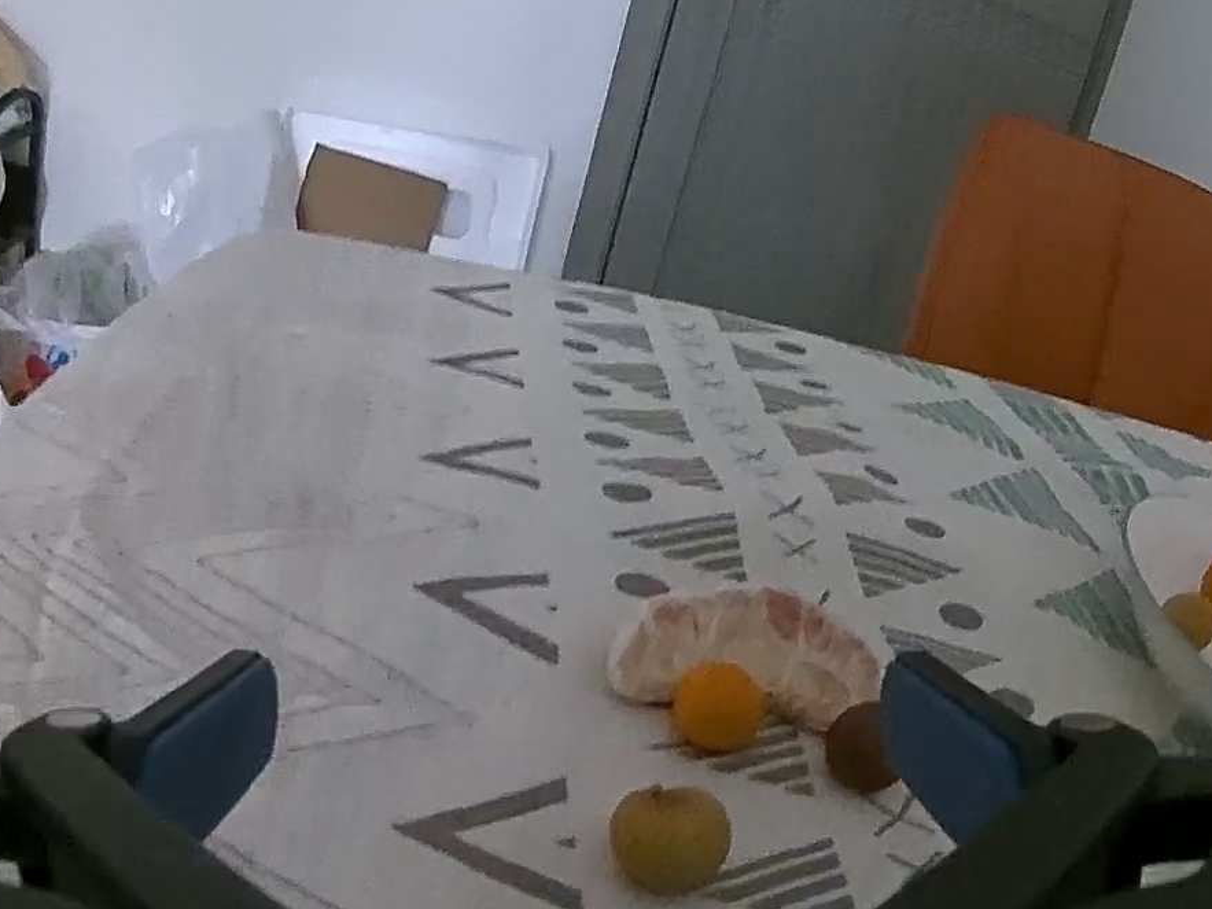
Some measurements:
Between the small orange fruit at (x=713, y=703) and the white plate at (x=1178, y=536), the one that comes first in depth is the small orange fruit.
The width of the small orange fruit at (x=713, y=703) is 25 millimetres.
